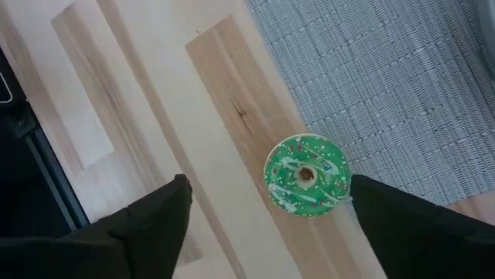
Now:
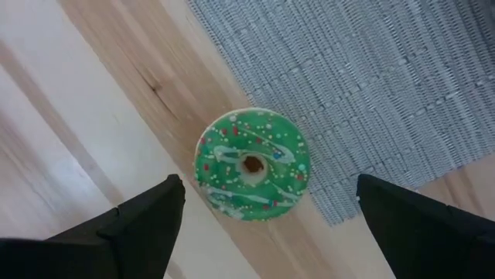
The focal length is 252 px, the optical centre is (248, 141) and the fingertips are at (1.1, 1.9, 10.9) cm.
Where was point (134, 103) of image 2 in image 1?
[224, 122]
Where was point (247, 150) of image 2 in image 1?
[305, 162]
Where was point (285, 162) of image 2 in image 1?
[332, 173]
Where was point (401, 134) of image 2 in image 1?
[420, 165]
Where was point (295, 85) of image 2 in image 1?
[342, 122]
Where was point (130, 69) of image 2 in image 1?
[226, 99]
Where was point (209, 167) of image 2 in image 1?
[276, 171]
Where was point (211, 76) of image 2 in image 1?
[283, 110]
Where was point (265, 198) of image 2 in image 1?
[314, 198]
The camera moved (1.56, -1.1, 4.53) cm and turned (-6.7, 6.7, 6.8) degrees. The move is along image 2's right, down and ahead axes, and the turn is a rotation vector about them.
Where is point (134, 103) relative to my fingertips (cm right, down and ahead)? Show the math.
Match in image 1: (224, 122)
Lens distortion: small
With the camera's turn undone = (224, 122) rotated by (6.7, -6.7, -6.8) degrees = (189, 96)
Shift in x = 189 - 134 = 55 px
Pixels from centre = 189 - 248 = -59 px
Depth = (focal length * move right - pixels from centre * move ahead) / shift = (252 * 1.56 - (-59) * 4.53) / 55 = (393.12 - (-267.27)) / 55 = 660.39 / 55 = 12.0 cm
Right of the camera = (x - centre x) * depth / focal length = (134 - 248) * 12.0 / 252 = -5.4 cm
Down from the camera = (y - centre y) * depth / focal length = (103 - 141) * 12.0 / 252 = -1.8 cm
Offset = (right, down, depth) - fingertips = (-5.4, -1.8, 12.0) - (1.1, 1.9, 10.9) = (-6.5, -3.7, 1.1) cm
If I closed now, would that point be between the fingertips? no
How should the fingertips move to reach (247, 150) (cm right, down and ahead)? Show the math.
Match in image 1: (305, 162)
Lens distortion: small
With the camera's turn undone = (305, 162) rotated by (6.7, -6.7, -6.8) degrees = (275, 127)
Shift in x = 275 - 247 = 28 px
Pixels from centre = 275 - 248 = 27 px
Depth = (focal length * move right - pixels from centre * move ahead) / shift = (252 * 1.56 - 27 * 4.53) / 28 = (393.12 - 122.31) / 28 = 270.81 / 28 = 9.7 cm
Right of the camera = (x - centre x) * depth / focal length = (247 - 248) * 9.7 / 252 = 0.0 cm
Down from the camera = (y - centre y) * depth / focal length = (150 - 141) * 9.7 / 252 = 0.3 cm
Offset = (right, down, depth) - fingertips = (0.0, 0.3, 9.7) - (1.1, 1.9, 10.9) = (-1.1, -1.6, -1.2) cm
If I closed now, would that point be between the fingertips? no
